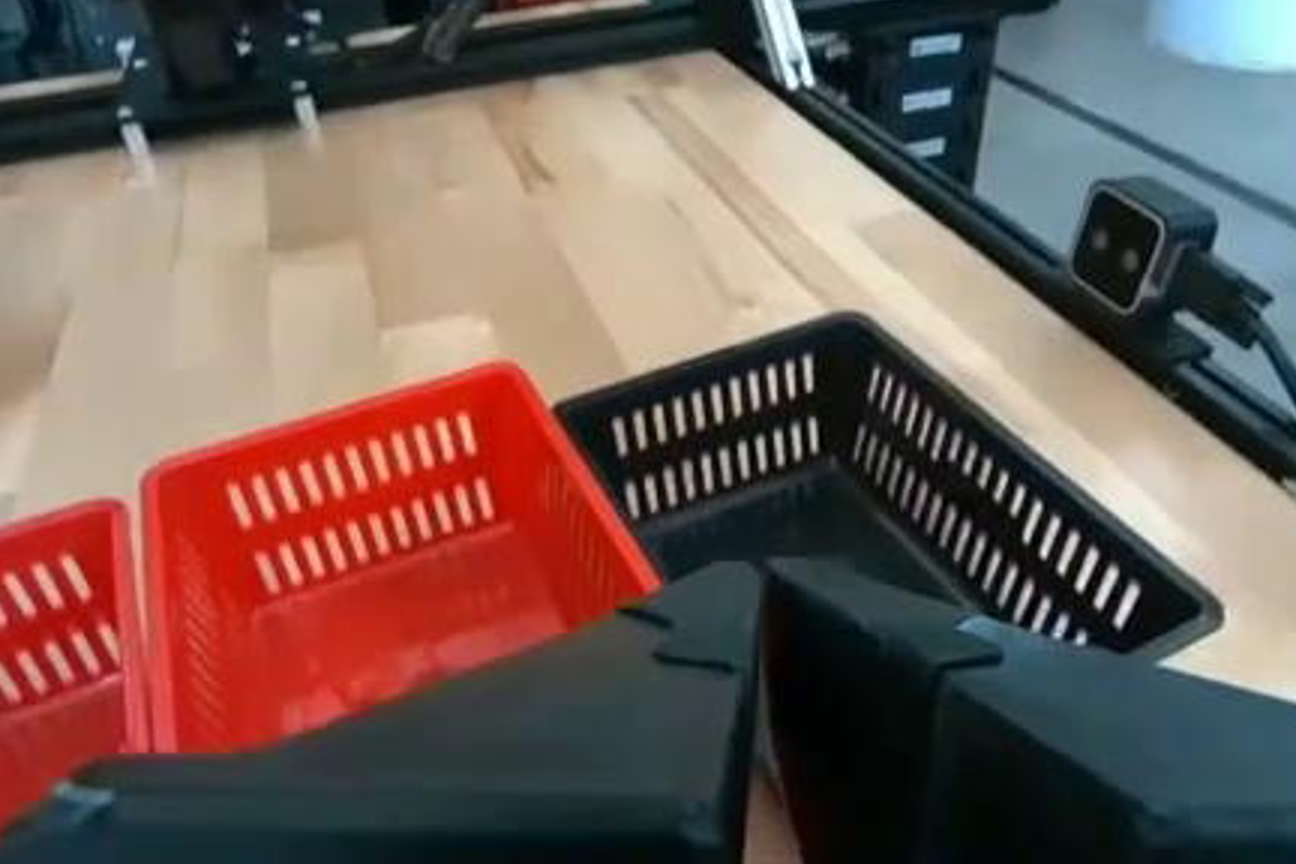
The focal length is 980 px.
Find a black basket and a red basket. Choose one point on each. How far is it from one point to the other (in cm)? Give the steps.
Black basket: pixel (793, 445), depth ≈ 35.0 cm
Red basket: pixel (385, 538), depth ≈ 32.4 cm
Gap across the image ≈ 14.3 cm
Depth gap = 35.0 − 32.4 = 2.6 cm
Total distance = √(gap across the image² + depth gap²) = √(14.3² + 2.6²) = 14.5 cm
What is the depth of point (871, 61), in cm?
80.1
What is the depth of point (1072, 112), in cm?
271.8
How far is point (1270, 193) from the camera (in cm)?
224.7
